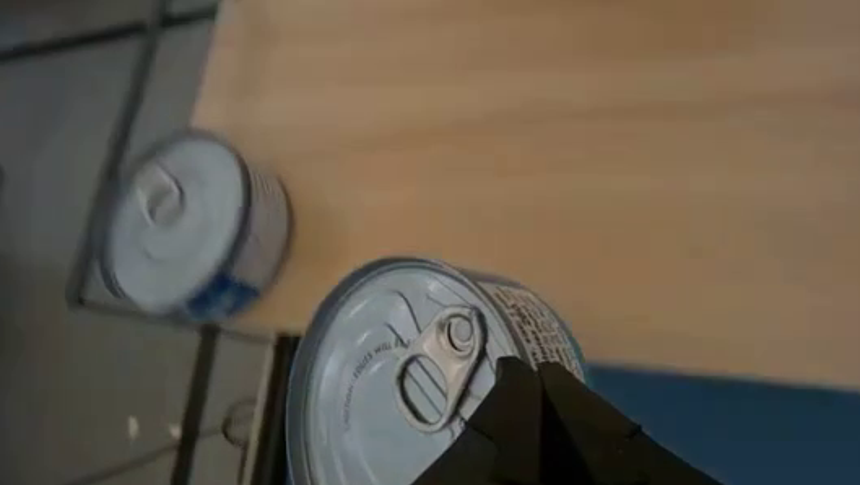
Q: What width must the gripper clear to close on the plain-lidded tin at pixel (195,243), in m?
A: About 0.082 meters.
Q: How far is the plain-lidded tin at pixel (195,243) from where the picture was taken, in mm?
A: About 219 millimeters.
